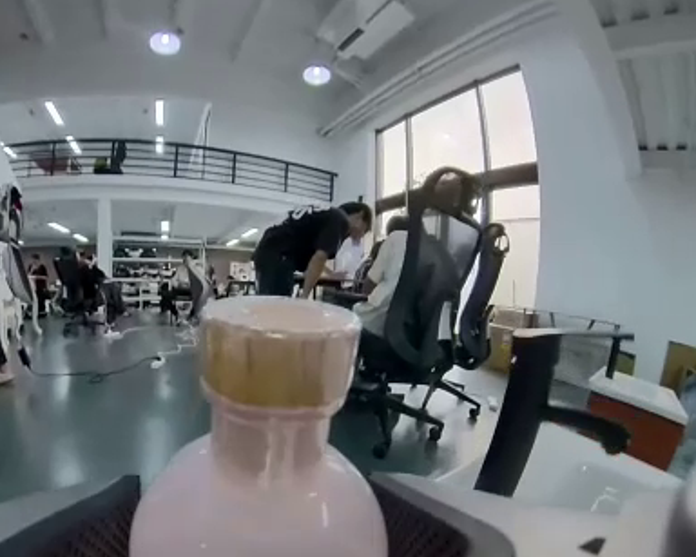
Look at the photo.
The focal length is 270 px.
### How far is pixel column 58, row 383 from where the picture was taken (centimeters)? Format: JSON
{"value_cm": 102.3}

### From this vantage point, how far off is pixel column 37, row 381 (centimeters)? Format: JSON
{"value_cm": 95.5}

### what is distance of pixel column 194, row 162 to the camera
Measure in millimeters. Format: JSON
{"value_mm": 5233}

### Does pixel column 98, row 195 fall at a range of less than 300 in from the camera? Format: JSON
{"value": true}

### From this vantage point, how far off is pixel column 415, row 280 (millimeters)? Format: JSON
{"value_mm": 1130}

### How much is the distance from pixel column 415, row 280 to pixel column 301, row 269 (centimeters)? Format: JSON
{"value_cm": 77.0}

